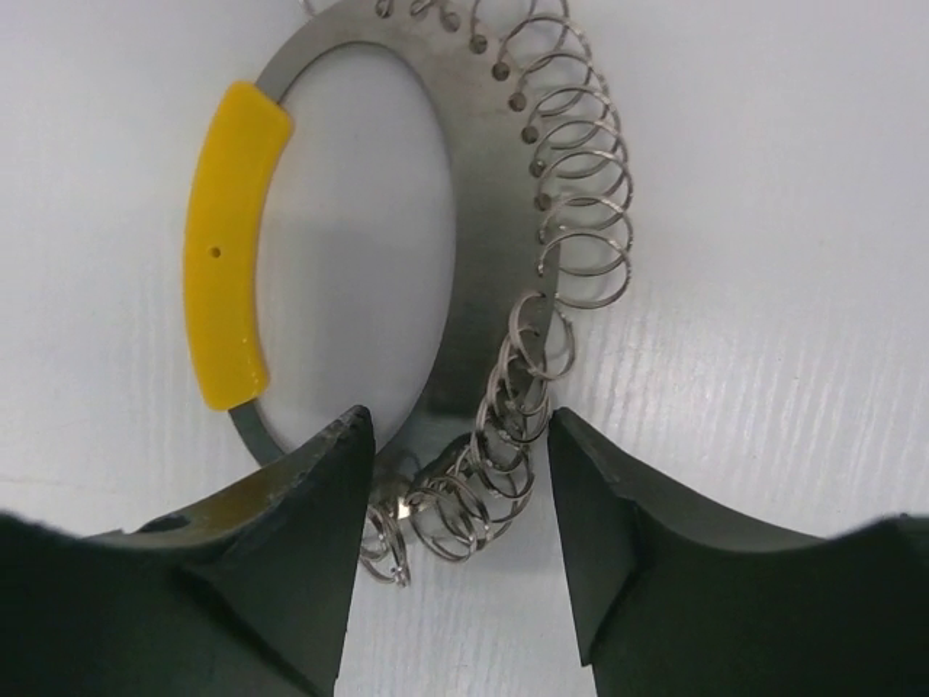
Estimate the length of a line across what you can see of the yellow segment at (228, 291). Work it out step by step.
Actual span ≈ 8.0 cm
Opposite edges: (217, 409), (248, 83)
Span in the image = √((248 - 217)² + (409 - 83)²) = 327 px
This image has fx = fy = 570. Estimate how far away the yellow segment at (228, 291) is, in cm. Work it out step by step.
Depth = focal length · actual span / span in the image = 570 · 8.0 / 327 = 13.9 cm
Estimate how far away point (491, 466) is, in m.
0.150
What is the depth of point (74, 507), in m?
0.155
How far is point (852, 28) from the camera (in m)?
0.135
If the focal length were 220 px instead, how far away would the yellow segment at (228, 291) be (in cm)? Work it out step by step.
Depth = focal length · actual span / span in the image = 220 · 8.0 / 327 = 5.4 cm
